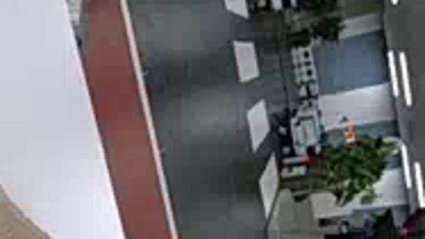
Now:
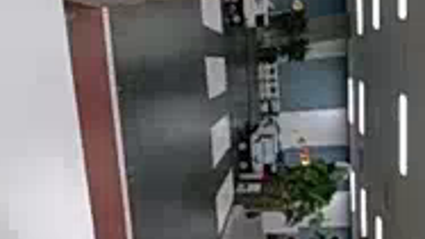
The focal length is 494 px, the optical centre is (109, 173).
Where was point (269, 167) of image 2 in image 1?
[313, 149]
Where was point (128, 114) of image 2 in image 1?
[156, 105]
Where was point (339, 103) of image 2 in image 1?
[381, 78]
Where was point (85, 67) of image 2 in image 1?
[107, 54]
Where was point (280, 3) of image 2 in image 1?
out of view
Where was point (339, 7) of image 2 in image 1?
out of view
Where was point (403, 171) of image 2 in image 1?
out of view
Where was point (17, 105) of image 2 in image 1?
out of view
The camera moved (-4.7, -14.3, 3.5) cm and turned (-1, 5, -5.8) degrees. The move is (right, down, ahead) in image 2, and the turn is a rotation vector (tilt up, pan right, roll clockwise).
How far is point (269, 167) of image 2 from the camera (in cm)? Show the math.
Same point in image 1: (313, 149)
Lens distortion: small
Without the rotation = (313, 149) rotated by (1, -5, 5.8) degrees = (266, 159)
Parallax in y = 159 - 167 = -8 px, too small to triangulate
Depth ~ 933.9 cm
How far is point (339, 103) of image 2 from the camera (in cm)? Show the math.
Same point in image 1: (381, 78)
Lens distortion: small
Without the rotation = (381, 78) rotated by (1, -5, 5.8) degrees = (336, 98)
Parallax in y = 98 - 103 = -5 px, too small to triangulate
Depth ~ 1238.1 cm
